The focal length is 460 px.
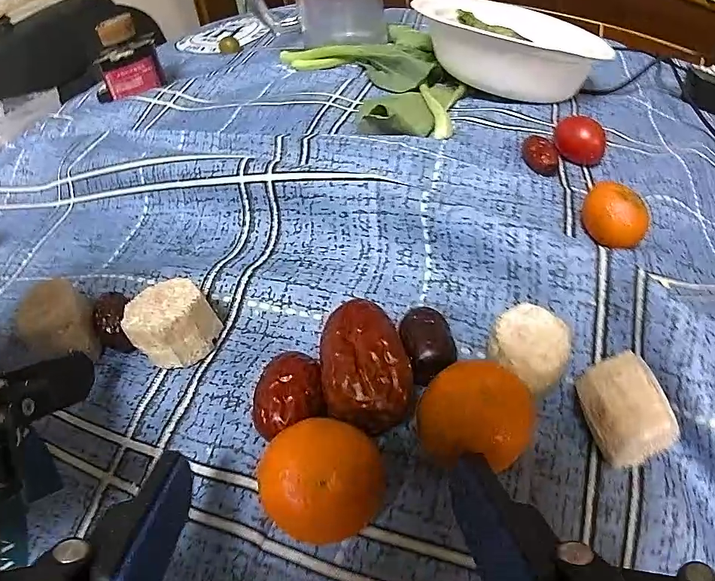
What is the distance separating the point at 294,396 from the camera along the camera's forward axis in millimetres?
132

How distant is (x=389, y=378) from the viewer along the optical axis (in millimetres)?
130

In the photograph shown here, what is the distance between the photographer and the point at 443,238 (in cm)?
17.7

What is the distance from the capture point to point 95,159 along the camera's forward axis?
256mm

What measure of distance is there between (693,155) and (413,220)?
9.40 inches

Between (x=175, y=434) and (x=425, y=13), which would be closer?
(x=175, y=434)

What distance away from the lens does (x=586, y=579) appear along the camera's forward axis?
0.195 feet

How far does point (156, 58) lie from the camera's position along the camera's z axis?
14.71 inches

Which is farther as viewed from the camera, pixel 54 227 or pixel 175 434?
pixel 54 227

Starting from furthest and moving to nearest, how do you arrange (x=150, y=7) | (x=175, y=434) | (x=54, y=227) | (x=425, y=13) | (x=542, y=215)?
(x=150, y=7), (x=425, y=13), (x=54, y=227), (x=542, y=215), (x=175, y=434)

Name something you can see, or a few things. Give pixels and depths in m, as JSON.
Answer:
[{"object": "white bowl", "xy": [514, 58], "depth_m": 0.258}, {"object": "tomato", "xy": [581, 140], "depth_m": 0.231}]

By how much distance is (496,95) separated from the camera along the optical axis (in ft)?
0.97

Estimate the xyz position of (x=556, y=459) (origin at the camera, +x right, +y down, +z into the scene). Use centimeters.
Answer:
(6.3, 5.1, 12.8)

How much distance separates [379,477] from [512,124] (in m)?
0.25

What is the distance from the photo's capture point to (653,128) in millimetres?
281

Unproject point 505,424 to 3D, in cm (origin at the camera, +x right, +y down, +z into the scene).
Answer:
(3.9, 3.4, 11.3)

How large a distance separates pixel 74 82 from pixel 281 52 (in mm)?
916

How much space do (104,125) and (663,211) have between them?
1.299 feet
